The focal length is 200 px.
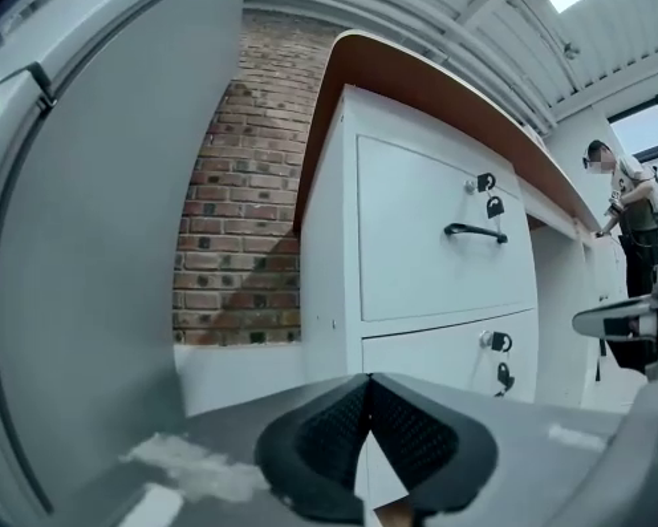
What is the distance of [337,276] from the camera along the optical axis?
16.8cm

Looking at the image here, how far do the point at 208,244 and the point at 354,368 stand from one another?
647 millimetres

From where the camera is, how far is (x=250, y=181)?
686 millimetres

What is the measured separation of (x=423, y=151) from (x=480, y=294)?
17.2 cm

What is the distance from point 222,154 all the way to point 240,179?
0.14m

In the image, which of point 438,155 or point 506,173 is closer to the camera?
point 438,155

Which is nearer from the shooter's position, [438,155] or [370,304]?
[370,304]

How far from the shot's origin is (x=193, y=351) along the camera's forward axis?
53.7 centimetres

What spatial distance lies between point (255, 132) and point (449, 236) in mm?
847

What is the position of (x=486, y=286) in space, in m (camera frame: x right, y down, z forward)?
(0.176, 0.024, 0.183)

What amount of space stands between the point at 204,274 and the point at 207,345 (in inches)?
8.70

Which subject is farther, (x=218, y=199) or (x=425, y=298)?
(x=218, y=199)

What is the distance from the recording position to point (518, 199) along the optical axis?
9.30 inches

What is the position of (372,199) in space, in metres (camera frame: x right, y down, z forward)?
(0.036, -0.055, 0.165)

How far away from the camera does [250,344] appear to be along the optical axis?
0.60m

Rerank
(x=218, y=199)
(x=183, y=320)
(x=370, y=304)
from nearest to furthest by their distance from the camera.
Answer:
(x=370, y=304) → (x=183, y=320) → (x=218, y=199)

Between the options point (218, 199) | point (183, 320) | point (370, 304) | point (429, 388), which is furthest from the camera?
point (218, 199)

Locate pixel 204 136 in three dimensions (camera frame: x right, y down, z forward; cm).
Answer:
(-49.4, -48.9, 66.9)

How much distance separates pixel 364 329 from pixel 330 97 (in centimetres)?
25.9

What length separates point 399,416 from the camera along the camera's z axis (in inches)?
2.81

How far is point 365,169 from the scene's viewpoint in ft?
0.56

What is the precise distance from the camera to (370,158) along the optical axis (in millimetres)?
173

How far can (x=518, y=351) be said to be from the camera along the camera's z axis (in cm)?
18.2
